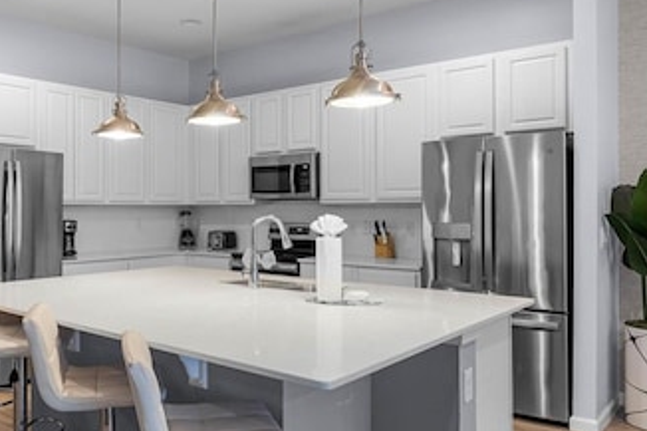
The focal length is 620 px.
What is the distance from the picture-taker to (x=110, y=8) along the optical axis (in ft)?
15.9

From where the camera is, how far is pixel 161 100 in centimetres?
638

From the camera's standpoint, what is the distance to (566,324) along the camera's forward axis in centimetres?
392

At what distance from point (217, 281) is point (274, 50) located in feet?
11.0

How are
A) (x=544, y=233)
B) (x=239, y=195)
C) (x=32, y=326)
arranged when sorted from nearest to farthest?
(x=32, y=326) < (x=544, y=233) < (x=239, y=195)

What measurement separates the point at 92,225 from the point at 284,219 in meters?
1.83

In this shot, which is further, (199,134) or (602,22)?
(199,134)

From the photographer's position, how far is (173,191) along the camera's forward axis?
19.9 feet

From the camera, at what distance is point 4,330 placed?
2.52 m

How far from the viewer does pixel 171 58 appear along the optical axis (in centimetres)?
657

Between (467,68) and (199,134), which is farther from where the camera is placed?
(199,134)

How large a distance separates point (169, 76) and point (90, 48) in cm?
102

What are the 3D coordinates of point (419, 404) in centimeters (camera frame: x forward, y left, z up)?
(239, -34, -69)

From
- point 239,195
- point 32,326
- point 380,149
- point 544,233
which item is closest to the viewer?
point 32,326

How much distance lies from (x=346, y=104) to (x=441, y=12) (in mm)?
2823

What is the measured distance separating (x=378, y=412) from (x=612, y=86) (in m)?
2.83

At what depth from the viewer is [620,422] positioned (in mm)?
4080

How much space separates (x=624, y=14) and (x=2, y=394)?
4906mm

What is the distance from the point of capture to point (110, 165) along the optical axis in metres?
5.46

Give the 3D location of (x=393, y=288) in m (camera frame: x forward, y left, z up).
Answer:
(3.13, -0.33, -0.35)

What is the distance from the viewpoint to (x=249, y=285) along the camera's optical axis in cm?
318

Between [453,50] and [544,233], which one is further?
[453,50]

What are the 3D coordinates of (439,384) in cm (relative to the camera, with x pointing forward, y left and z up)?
(234, -40, -60)
